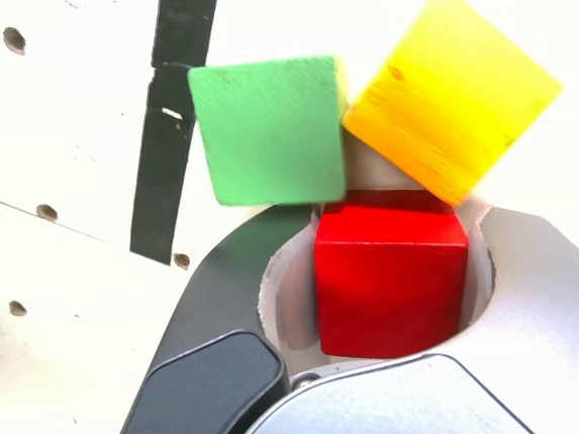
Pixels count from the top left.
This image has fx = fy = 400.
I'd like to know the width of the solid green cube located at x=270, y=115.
About 1.6 inches.
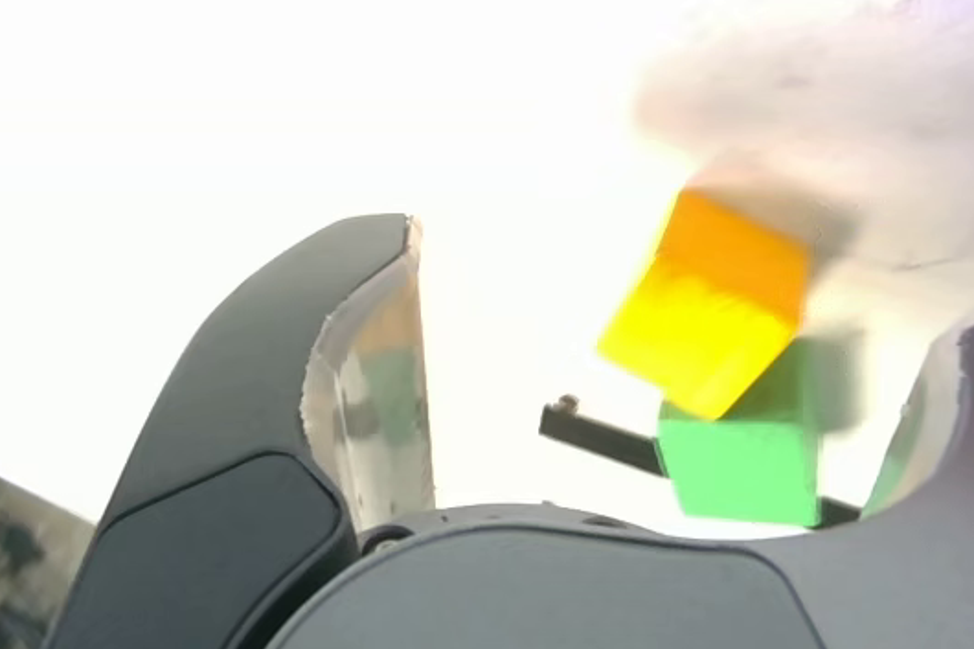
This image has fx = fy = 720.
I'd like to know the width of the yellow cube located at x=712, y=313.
About 1.5 inches.
